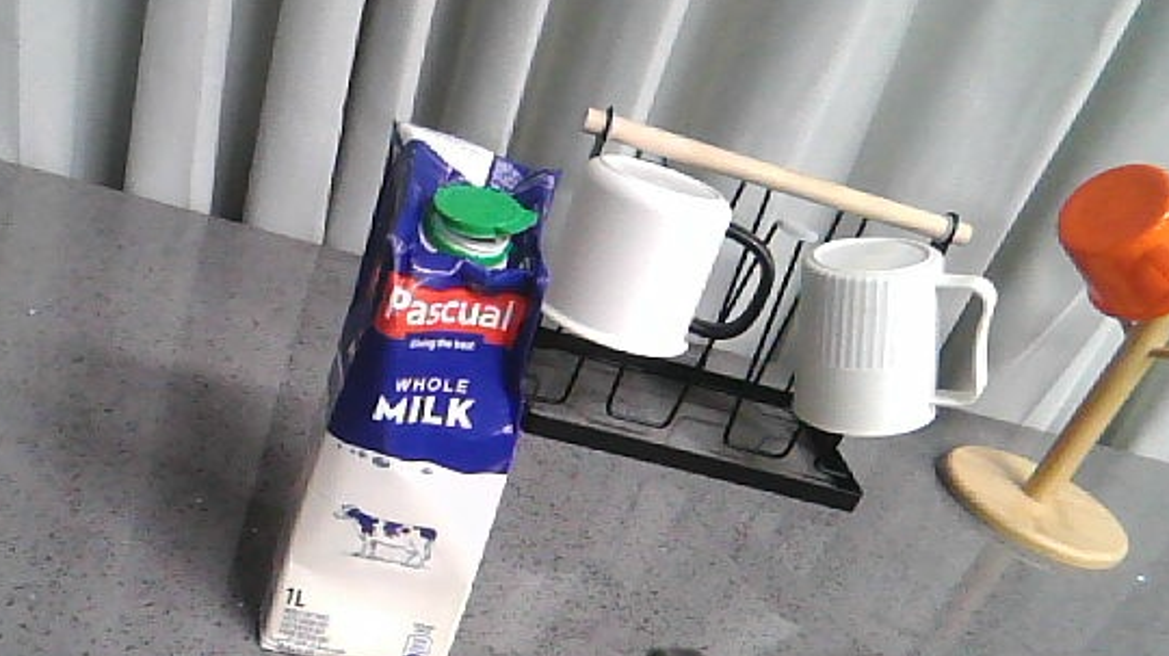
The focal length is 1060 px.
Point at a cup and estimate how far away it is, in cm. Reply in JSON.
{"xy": [862, 343], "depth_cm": 60.1}
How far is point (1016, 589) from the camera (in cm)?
66.1
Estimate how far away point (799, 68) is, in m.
0.739
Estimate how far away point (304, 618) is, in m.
0.409
